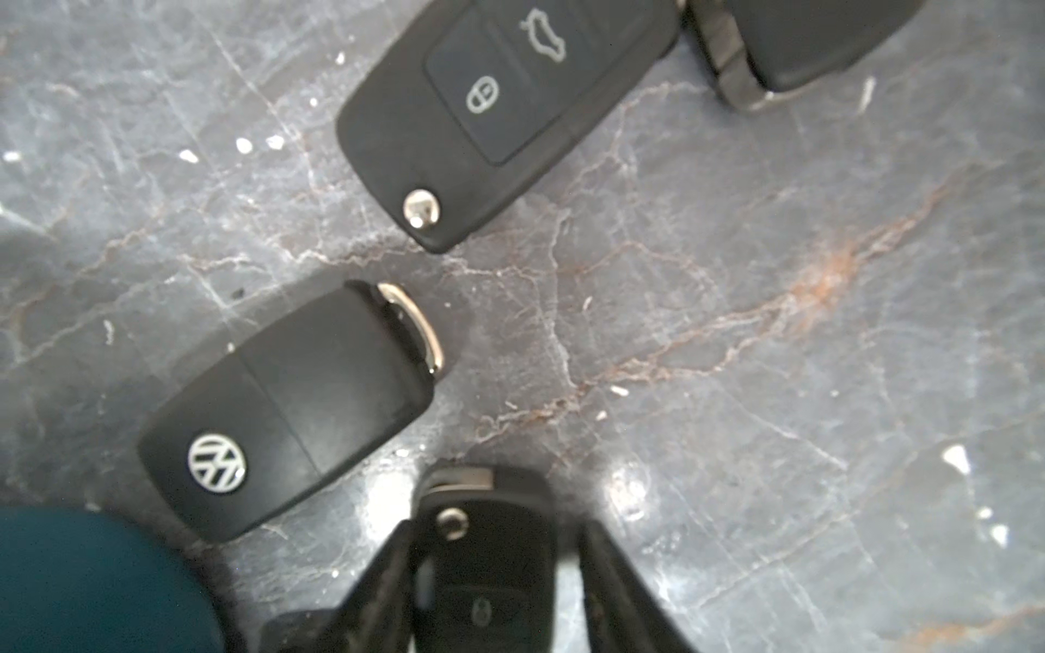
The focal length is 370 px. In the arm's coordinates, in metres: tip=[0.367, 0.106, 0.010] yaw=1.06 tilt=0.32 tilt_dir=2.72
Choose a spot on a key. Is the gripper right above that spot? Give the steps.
Key: at (486, 565)
Going straight down, the gripper lands at: (505, 536)
Offset right in the image ~ -0.004 m
Offset up in the image ~ 0.005 m, after correcting for the viewing angle (in raw pixels, the point is below the landing spot)
Image right, in the arm's axes = (cos(yaw), sin(yaw)) = (cos(1.06), sin(1.06)) = (0.489, 0.872)
Image up, in the arm's axes = (-sin(yaw), cos(yaw)) = (-0.872, 0.489)
Move = offset right * image right + offset up * image up = -0.004 * (0.489, 0.872) + 0.005 * (-0.872, 0.489) = (-0.006, -0.001) m
Target = tip + move = (0.367, 0.106) + (-0.006, -0.001) = (0.361, 0.105) m
Distance to move = sqrt((-0.006)**2 + (-0.001)**2) = 0.006 m
Lined up (within 0.02 m)? 0.006 < 0.02, so yes
